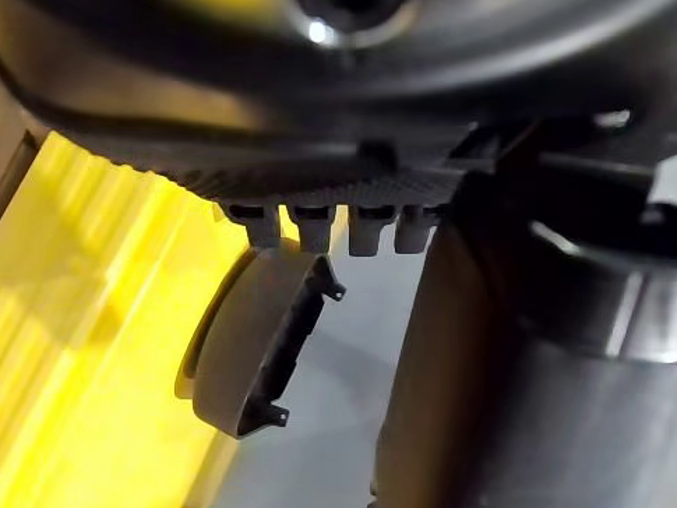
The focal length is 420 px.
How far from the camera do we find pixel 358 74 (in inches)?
1.85

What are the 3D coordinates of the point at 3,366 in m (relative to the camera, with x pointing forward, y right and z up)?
(0.125, -0.105, -0.035)

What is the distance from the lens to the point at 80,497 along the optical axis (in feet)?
0.566

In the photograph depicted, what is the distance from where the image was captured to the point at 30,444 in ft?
0.408

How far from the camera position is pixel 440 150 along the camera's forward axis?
0.056 meters

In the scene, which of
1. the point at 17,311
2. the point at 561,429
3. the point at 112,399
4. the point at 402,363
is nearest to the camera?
the point at 561,429

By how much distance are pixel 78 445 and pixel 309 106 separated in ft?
0.550

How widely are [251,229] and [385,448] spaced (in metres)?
0.073

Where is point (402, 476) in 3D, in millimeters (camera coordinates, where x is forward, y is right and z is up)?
(60, 10, -34)

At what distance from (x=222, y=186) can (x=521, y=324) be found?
0.051 metres

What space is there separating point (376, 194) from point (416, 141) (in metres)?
0.021

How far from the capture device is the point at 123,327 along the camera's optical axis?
14.6 centimetres

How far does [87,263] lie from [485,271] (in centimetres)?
12.6

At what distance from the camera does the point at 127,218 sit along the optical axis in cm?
13.4

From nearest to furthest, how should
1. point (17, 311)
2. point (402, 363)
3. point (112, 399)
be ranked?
point (402, 363) → point (17, 311) → point (112, 399)

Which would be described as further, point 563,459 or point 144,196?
point 144,196

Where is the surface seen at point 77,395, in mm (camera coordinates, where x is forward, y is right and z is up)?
(136, -89, -48)

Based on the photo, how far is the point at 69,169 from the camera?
5.42 inches

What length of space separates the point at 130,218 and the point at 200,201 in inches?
1.17

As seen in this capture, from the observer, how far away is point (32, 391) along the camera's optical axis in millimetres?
124

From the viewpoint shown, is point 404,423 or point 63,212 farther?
point 63,212

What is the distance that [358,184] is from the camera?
2.68 inches

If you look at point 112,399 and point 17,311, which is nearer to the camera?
point 17,311
